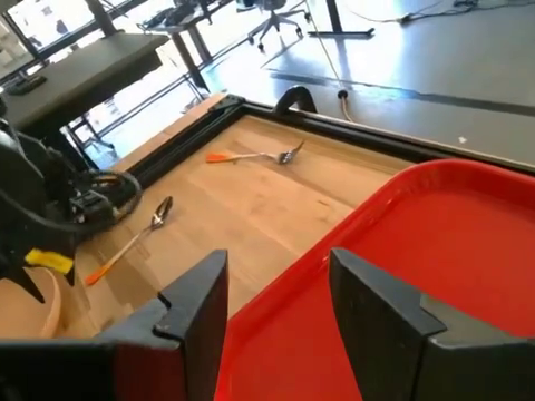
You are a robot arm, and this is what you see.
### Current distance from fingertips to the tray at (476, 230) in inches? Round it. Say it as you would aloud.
Twelve inches

